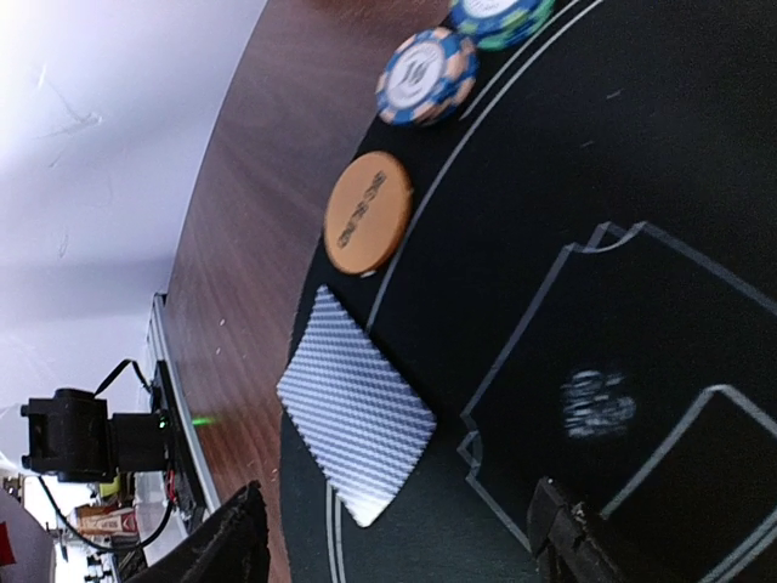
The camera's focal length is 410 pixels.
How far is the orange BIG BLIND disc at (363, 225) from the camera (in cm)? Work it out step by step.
Real size ≈ 4.8 cm
Opposite edges: (348, 272), (387, 154)
Size in the image = √((387 - 348)² + (272 - 154)²) = 124 px
Depth = focal length × real size / size in the image = 410 × 4.8 / 124 = 15.9 cm
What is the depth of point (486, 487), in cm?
10.9
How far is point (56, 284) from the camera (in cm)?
41.0
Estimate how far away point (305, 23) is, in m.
0.249
